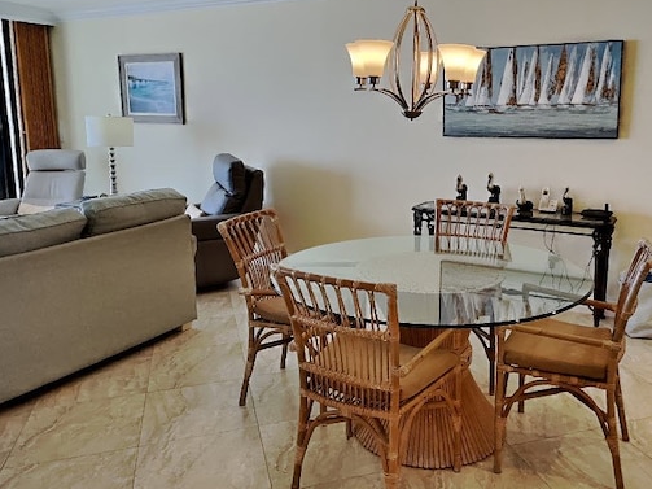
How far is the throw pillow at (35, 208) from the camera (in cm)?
531.2
